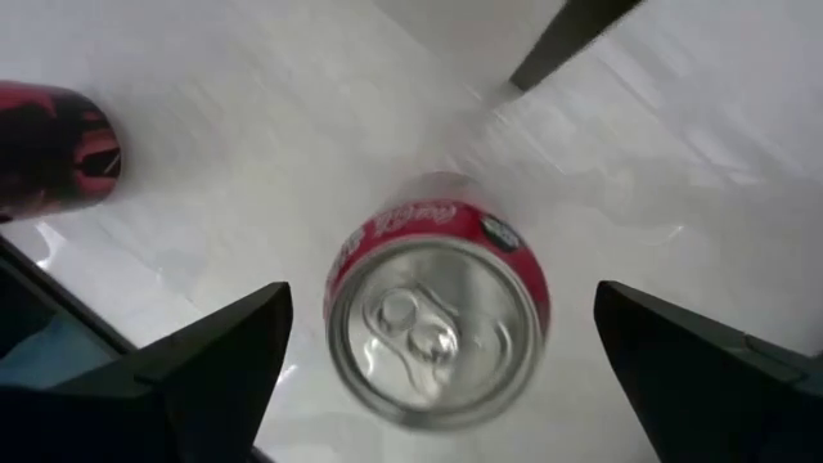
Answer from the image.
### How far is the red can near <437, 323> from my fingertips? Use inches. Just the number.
0.3

